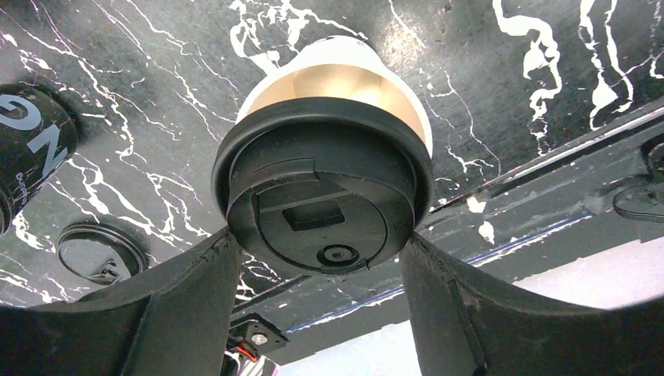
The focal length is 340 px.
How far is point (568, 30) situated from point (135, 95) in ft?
1.000

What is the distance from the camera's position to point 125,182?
0.303m

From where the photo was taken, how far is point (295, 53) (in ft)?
0.758

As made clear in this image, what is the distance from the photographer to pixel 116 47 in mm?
233

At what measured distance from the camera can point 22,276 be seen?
38.9cm

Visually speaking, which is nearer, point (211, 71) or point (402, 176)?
point (402, 176)

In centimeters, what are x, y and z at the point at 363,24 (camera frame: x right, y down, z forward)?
(2.5, -10.8, 21.9)

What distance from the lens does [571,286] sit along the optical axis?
35.7cm

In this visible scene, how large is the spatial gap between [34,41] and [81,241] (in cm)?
18.3

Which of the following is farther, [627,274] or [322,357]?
[322,357]

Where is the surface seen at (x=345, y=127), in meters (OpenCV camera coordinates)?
(0.006, -0.021, 0.110)

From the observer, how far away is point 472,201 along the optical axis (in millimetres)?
302

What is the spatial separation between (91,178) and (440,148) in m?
0.305

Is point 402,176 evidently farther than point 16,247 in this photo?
No

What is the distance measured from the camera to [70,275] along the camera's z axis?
15.14 inches

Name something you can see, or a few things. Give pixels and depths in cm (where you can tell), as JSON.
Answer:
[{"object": "round black lid", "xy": [321, 207], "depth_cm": 12.4}, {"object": "white cup", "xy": [337, 59]}, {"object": "dark cup", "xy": [31, 137], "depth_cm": 21.9}]

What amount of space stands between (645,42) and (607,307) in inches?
10.93

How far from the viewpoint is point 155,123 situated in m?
0.267
